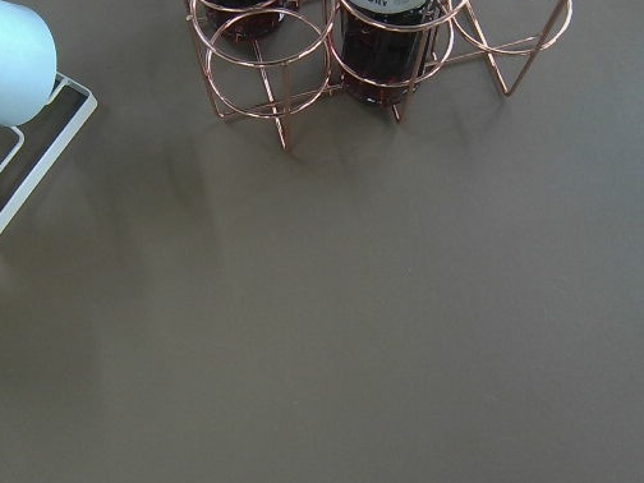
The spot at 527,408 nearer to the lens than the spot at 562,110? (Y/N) Y.
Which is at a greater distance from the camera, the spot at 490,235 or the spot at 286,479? The spot at 490,235.
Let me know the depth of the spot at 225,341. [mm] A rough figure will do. About 402 millimetres.
